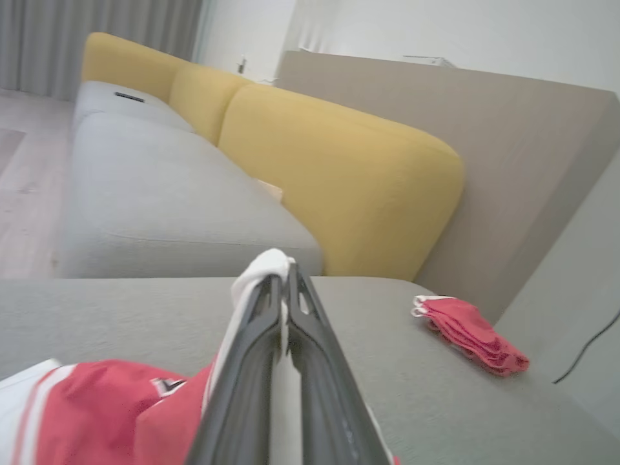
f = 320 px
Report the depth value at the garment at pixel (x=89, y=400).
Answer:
I'd estimate 17.4 centimeters.
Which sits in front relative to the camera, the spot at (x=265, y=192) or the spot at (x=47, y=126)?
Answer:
The spot at (x=265, y=192), by the look of it.
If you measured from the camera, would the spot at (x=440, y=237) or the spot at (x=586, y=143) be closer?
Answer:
The spot at (x=586, y=143), by the look of it.
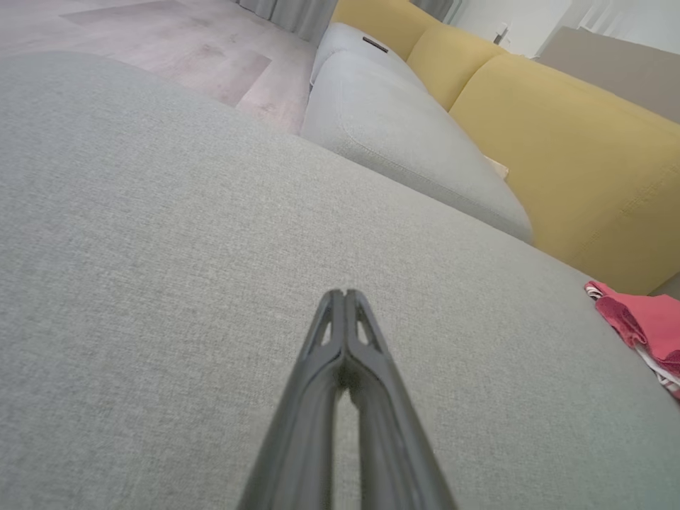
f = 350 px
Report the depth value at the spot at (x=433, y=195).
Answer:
I'd estimate 73.3 centimeters.
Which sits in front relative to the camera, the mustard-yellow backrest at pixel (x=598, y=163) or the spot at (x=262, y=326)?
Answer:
The spot at (x=262, y=326), by the look of it.
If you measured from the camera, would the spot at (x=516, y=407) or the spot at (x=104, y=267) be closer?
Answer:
The spot at (x=104, y=267), by the look of it.
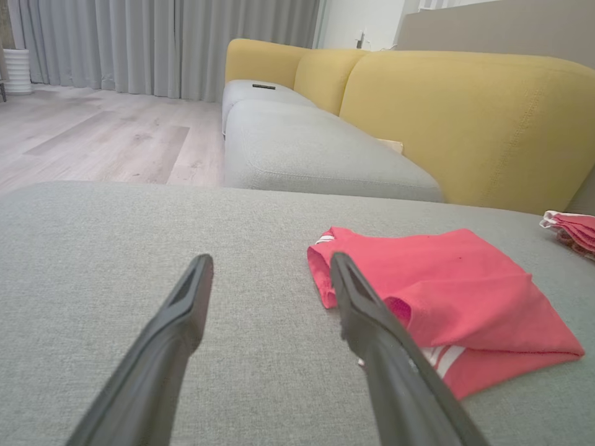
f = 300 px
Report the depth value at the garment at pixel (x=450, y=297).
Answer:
I'd estimate 24.9 centimeters.
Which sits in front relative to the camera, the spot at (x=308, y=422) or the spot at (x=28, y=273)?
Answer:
The spot at (x=308, y=422), by the look of it.
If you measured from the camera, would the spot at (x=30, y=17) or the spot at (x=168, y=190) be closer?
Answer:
The spot at (x=168, y=190), by the look of it.
